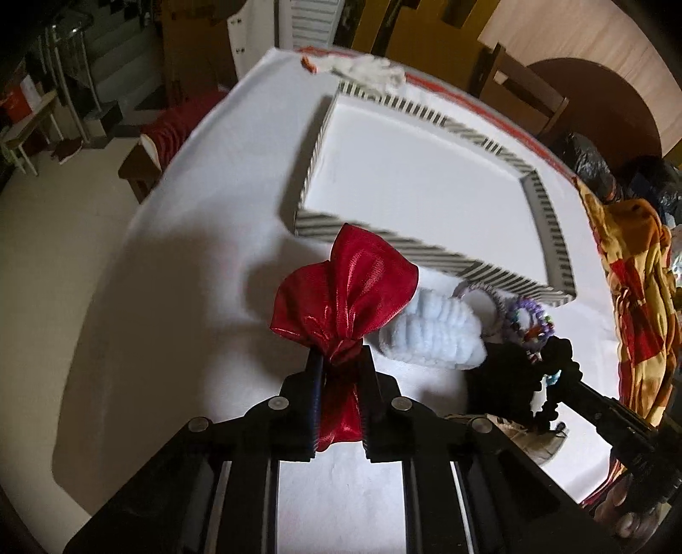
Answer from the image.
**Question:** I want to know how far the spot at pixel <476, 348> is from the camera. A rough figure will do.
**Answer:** Looks like 7 inches.

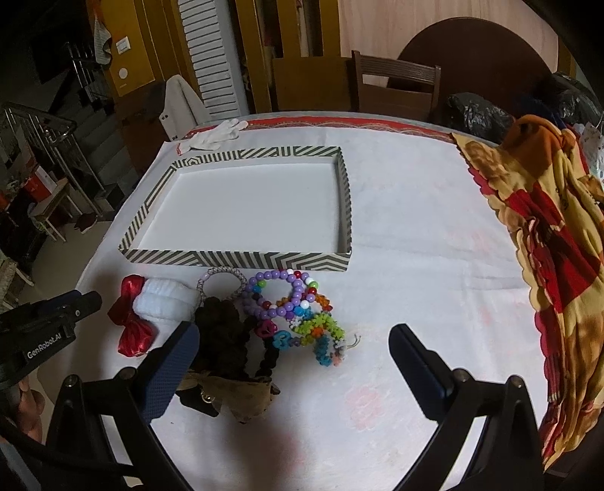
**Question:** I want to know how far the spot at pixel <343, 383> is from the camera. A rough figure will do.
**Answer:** Looks like 8 inches.

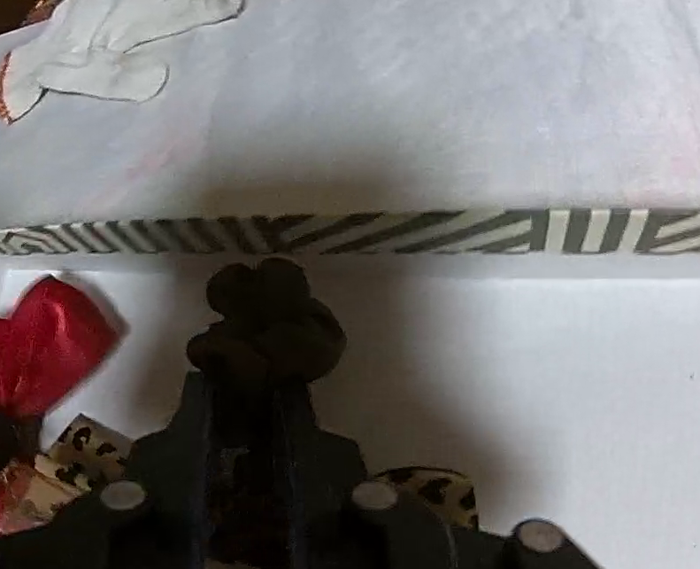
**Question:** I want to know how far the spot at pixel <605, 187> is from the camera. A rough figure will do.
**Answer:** Looks like 6 inches.

